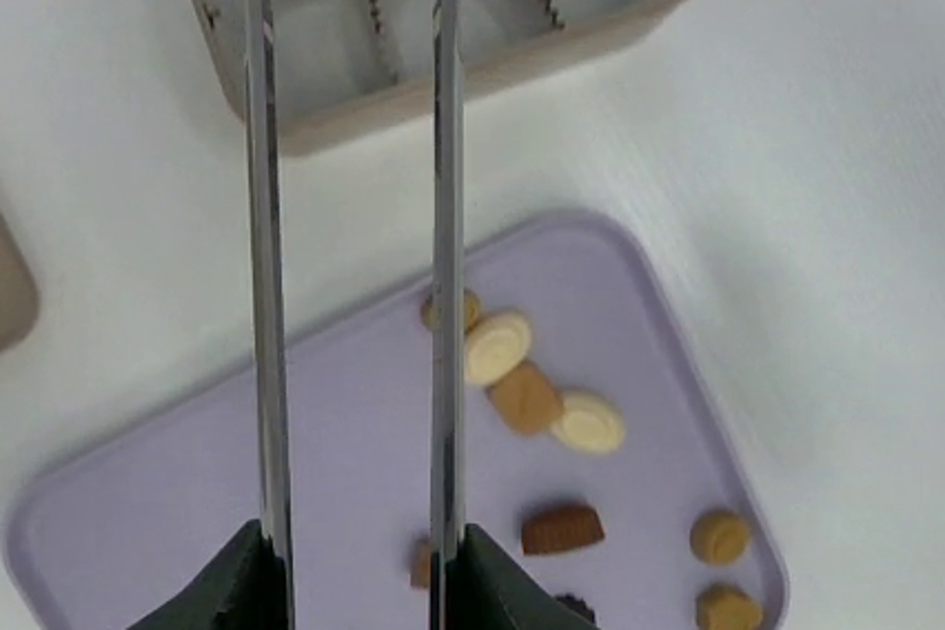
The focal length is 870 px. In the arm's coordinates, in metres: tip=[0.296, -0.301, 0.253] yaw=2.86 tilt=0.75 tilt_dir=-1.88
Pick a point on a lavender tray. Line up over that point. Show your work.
Lavender tray: pixel (116, 531)
Spot straight below the gripper: (356, 412)
Gap right in the picture ≈ -0.108 m
Gap up in the picture ≈ -0.053 m
Picture right, in the arm's axes = (cos(yaw), sin(yaw)) = (cos(2.86), sin(2.86)) = (-0.961, 0.278)
Picture up, in the arm's axes = (-sin(yaw), cos(yaw)) = (-0.278, -0.961)
Move = gap right × picture right + gap up × picture up = -0.108 × (-0.961, 0.278) + (-0.053) × (-0.278, -0.961) = (0.119, 0.021) m
New position = tip + move = (0.296, -0.301) + (0.119, 0.021) = (0.415, -0.280) m
Length of the move = √(0.119² + 0.021²) = 0.121 m
Lined up to begin with (within 0.02 m)? 0.121 ≥ 0.02, so no
